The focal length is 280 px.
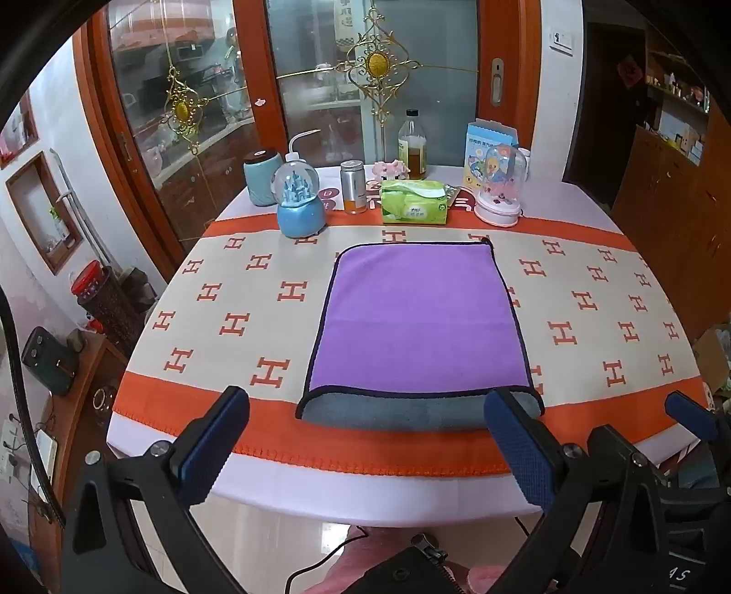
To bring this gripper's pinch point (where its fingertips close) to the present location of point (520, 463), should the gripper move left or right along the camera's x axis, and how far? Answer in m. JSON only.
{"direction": "right", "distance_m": 0.055}

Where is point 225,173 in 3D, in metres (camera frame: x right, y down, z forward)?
(-0.543, -0.531, 0.912)

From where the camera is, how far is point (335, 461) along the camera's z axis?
28.3 cm

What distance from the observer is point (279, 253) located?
53.2cm

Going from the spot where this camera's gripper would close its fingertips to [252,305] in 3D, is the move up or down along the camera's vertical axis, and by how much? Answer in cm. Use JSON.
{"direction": "up", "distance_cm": 4.2}

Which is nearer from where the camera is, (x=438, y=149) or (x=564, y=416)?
(x=564, y=416)

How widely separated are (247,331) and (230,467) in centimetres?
20.9

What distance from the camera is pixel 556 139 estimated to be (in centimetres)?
63.7

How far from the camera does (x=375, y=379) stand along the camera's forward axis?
1.124 ft

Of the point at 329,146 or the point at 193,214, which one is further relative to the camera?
the point at 193,214

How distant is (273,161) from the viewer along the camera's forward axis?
59.6 centimetres

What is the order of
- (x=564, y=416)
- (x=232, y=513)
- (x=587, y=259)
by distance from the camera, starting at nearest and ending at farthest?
(x=564, y=416), (x=587, y=259), (x=232, y=513)

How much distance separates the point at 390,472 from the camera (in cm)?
27.0

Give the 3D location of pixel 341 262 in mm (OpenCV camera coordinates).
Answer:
(-39, -81, 486)

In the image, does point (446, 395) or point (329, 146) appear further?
point (329, 146)

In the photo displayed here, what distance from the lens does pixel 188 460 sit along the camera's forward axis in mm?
63

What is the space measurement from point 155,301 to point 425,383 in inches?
66.02

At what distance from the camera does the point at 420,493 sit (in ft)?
0.83

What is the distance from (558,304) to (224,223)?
766mm

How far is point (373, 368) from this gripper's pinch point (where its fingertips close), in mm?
226

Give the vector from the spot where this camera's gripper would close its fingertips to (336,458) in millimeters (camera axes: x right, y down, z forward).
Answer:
(-31, 133, 154)

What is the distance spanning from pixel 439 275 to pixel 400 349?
0.516 feet

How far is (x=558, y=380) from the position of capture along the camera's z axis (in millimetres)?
315

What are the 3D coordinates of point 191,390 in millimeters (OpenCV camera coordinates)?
(-254, 119, 347)

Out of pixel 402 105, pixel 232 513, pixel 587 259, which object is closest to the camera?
pixel 587 259

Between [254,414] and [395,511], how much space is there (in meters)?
0.21

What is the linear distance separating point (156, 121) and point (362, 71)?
0.81 m
